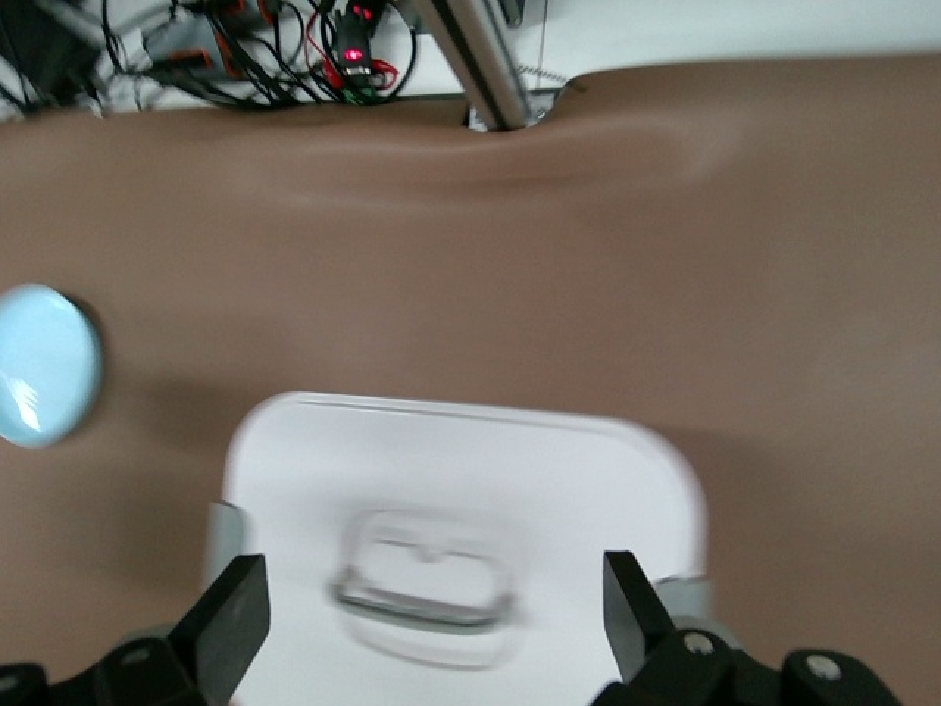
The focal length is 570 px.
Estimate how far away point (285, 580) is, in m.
0.396
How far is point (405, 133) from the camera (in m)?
0.570
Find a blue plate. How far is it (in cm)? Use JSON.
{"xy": [50, 352], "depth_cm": 67.7}
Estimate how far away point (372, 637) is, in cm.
37.5
